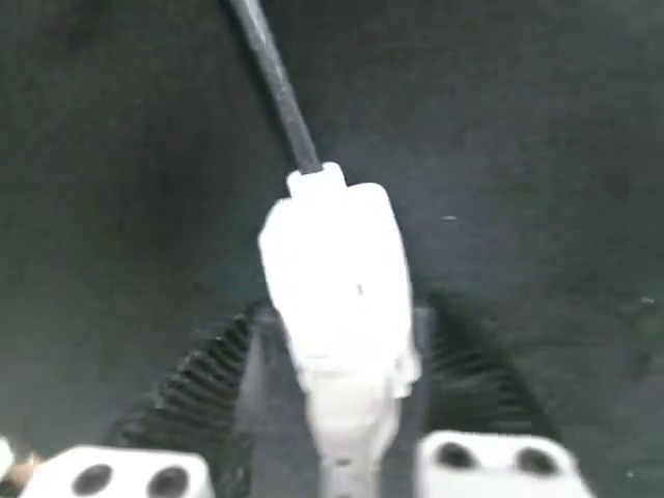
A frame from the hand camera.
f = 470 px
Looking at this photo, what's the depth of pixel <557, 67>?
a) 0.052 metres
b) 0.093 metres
b
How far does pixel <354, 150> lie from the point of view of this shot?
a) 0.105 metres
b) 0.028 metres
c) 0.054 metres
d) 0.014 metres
a
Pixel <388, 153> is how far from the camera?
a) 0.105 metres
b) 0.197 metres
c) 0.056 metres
a
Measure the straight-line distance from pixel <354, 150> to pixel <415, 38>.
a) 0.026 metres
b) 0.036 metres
a
